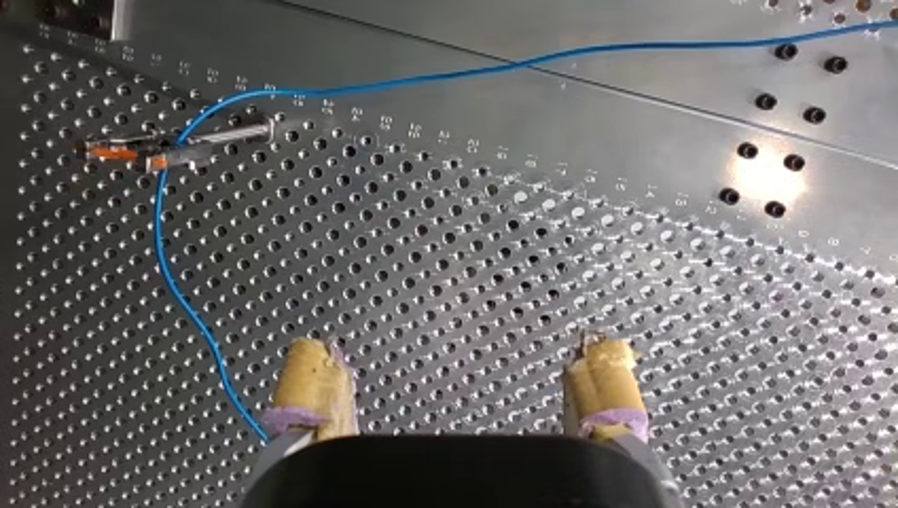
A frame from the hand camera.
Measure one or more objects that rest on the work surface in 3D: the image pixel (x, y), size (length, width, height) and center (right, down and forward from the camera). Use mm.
- metal clamp tool: [149, 151]; [67, 17, 160]; [-123, -63, 355] mm

